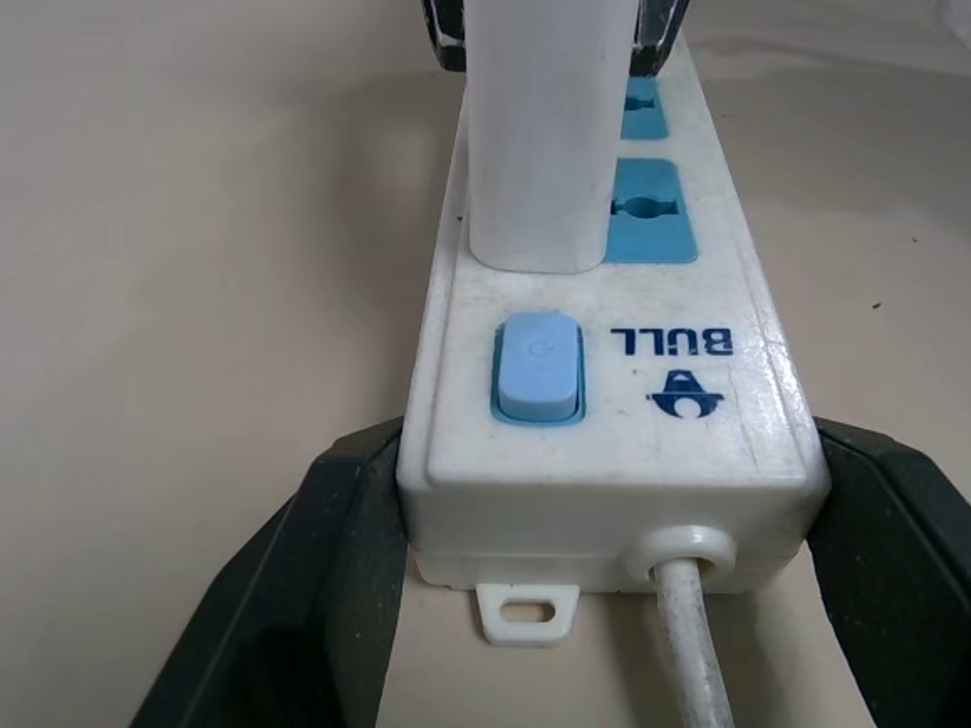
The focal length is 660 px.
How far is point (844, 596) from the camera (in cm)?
8.3
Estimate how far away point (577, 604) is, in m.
0.104
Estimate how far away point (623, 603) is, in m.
0.105
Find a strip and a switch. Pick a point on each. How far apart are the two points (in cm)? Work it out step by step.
Strip: at (604, 398), depth ≈ 9.2 cm
Switch: at (537, 369), depth ≈ 9.0 cm
Difference across the image ≈ 1.0 cm
Depth difference = 9.2 - 9.0 = 0.2 cm
Total distance = sqrt(difference across the image^2 + depth difference^2) = sqrt(1.0^2 + 0.2^2) = 1.0 cm
